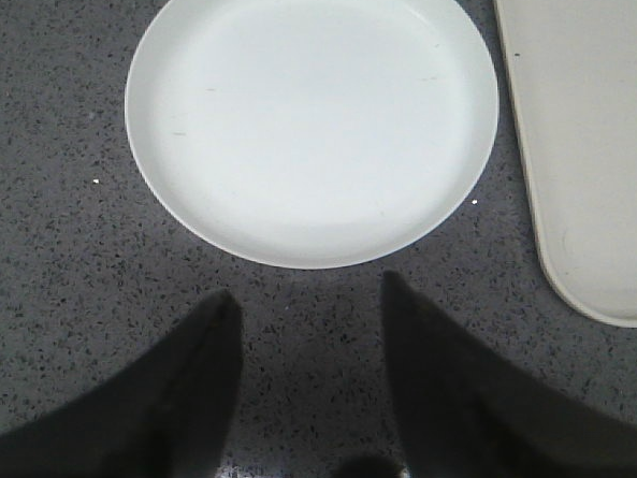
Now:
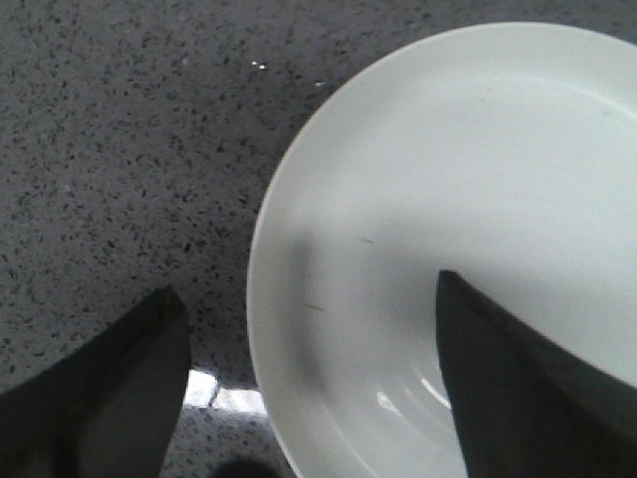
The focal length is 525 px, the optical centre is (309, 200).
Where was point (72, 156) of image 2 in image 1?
[10, 75]
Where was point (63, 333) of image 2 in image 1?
[9, 179]
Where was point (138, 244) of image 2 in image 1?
[58, 118]
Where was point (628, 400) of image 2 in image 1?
on the gripper
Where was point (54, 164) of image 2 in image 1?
out of view
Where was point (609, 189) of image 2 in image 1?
[361, 37]
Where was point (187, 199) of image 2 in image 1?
[89, 87]
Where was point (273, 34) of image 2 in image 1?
out of view
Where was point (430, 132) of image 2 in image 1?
[244, 23]
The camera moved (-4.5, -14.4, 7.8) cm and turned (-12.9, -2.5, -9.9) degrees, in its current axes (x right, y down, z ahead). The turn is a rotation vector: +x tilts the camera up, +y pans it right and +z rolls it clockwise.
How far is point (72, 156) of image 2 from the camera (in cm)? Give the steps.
Match in image 1: (10, 75)
Lens distortion: small
Without the rotation = (10, 75) rotated by (12.9, 2.5, 9.9) degrees = (51, -107)
Parallax in y = -107 - 156 = -263 px
Pixels from centre = -107 - 200 = -307 px
Depth = (focal length * move down - pixels from centre * move ahead) / parallax = (525 * (-14.4) - (-307) * 7.8) / (-263) = (-7560 - (-2394.6)) / (-263) = -5165.4 / (-263) = 19.6 cm
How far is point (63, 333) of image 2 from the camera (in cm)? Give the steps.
Match in image 1: (9, 179)
Lens distortion: small
Without the rotation = (9, 179) rotated by (12.9, 2.5, 9.9) degrees = (44, 8)
Parallax in y = 8 - 333 = -325 px
Pixels from centre = 8 - 200 = -192 px
Depth = (focal length * move down - pixels from centre * move ahead) / parallax = (525 * (-14.4) - (-192) * 7.8) / (-325) = (-7560 - (-1497.6)) / (-325) = -6062.4 / (-325) = 18.7 cm
